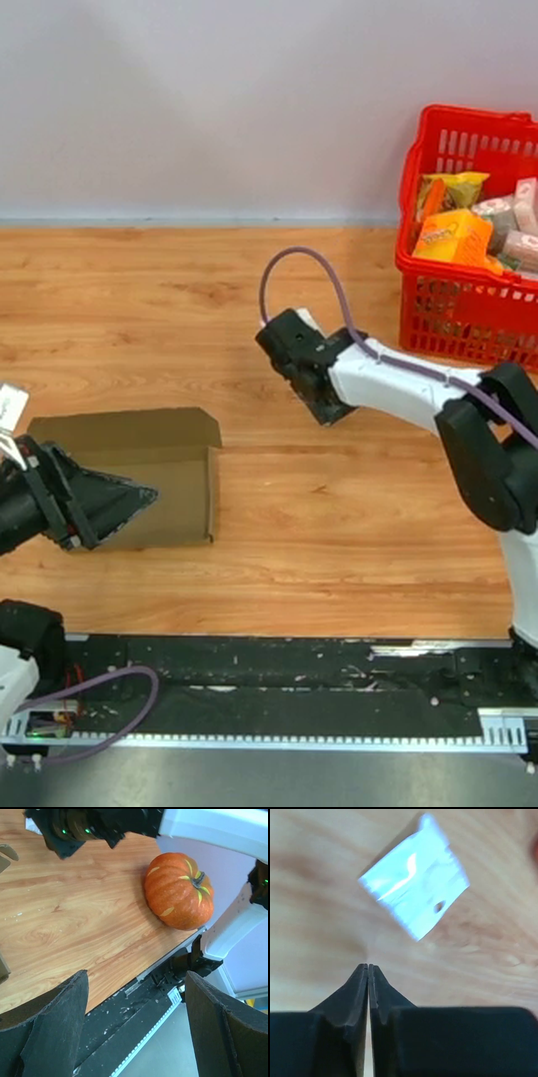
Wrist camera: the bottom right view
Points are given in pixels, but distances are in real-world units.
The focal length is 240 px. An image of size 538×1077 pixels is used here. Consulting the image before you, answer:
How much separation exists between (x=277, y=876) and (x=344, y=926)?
0.153 feet

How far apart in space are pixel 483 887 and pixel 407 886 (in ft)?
0.221

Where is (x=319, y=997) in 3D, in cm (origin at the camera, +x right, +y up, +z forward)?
(-5.6, -3.7, 15.3)

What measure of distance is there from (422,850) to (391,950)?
6.7cm

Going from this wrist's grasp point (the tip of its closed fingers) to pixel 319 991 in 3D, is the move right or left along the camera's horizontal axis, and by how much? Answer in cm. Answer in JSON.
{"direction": "left", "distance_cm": 2.8}

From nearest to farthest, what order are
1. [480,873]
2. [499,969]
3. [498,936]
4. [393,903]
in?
[393,903], [480,873], [498,936], [499,969]

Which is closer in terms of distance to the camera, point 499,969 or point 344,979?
point 344,979

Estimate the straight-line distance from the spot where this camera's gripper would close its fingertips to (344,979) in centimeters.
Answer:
1.8

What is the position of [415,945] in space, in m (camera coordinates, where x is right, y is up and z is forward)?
(0.008, -0.001, 0.176)

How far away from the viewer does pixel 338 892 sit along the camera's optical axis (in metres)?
0.129

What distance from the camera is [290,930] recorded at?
0.408ft

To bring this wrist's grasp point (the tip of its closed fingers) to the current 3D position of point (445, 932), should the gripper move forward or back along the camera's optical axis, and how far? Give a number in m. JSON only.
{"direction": "forward", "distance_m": 0.039}

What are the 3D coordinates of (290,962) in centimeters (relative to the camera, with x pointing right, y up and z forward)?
(-6.6, -1.1, 13.2)

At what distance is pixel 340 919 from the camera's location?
0.450 feet

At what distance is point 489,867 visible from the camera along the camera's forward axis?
0.586ft

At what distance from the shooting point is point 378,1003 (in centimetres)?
8.5

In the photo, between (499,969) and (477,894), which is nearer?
(477,894)

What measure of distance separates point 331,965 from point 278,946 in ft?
0.116

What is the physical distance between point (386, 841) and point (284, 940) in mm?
79

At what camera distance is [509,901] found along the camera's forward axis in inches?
8.13

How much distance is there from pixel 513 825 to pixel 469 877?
0.045 metres

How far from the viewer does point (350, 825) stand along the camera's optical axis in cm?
11.8

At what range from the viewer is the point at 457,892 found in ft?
0.566

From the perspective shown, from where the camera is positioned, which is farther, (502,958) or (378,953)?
(502,958)

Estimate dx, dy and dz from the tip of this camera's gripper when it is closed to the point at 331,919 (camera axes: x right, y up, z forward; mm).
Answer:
(-15, 31, -13)

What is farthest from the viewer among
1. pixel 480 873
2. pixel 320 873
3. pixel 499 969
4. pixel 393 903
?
pixel 499 969

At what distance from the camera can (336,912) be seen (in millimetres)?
134
